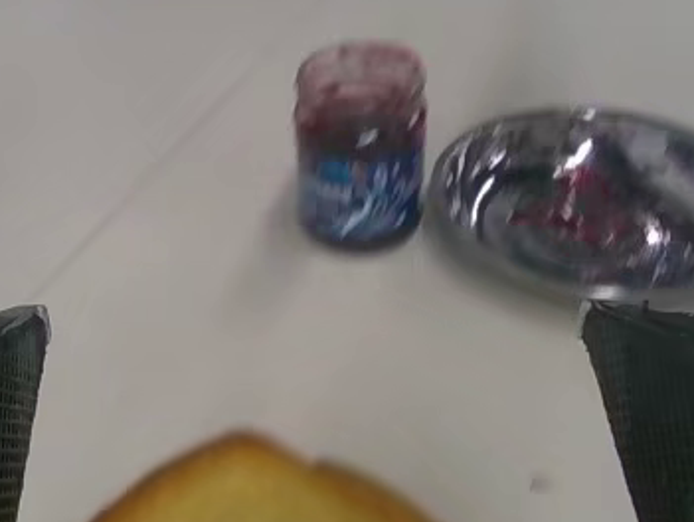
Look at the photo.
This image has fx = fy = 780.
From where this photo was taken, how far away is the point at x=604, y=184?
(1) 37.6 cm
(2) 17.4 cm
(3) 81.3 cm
1
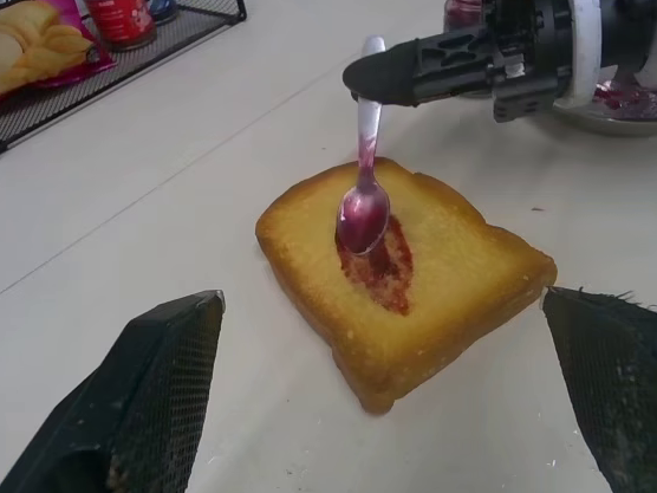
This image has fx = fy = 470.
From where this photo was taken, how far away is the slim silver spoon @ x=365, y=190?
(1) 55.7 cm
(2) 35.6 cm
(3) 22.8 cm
3
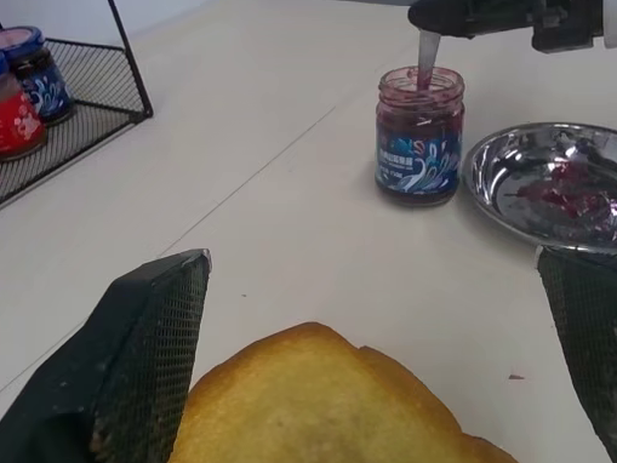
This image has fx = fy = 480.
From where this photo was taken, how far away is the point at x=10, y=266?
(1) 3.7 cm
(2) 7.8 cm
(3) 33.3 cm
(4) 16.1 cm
3
